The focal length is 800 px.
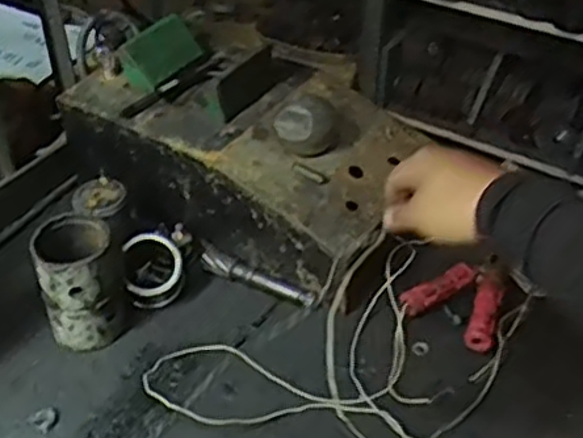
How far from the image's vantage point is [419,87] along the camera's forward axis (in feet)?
5.797

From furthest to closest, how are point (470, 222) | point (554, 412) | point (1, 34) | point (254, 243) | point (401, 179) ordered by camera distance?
1. point (1, 34)
2. point (254, 243)
3. point (554, 412)
4. point (401, 179)
5. point (470, 222)

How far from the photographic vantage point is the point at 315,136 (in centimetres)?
73.4

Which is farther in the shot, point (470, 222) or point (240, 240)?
point (240, 240)

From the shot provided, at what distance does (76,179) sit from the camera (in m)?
0.871

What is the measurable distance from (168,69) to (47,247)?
0.815ft

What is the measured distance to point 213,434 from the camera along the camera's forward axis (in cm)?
62.9

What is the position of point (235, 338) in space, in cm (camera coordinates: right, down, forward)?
(-5.0, 10.7, 70.8)

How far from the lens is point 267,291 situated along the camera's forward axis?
2.458 feet

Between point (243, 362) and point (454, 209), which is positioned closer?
point (454, 209)

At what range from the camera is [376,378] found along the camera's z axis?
0.677 meters

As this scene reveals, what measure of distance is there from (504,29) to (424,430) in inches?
40.28

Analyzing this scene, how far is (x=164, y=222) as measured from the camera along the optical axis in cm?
80.6

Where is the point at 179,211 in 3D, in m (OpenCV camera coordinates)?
(-0.111, -0.008, 0.782)

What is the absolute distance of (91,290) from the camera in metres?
0.650

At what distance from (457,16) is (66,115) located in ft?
3.013

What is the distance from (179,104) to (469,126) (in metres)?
0.959

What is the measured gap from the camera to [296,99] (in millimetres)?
739

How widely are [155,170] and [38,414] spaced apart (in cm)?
26.0

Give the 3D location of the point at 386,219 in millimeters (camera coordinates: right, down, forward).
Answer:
(72, 0, 625)

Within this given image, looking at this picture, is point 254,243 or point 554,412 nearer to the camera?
point 554,412

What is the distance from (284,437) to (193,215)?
0.243 metres

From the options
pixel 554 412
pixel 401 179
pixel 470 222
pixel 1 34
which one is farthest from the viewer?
pixel 1 34
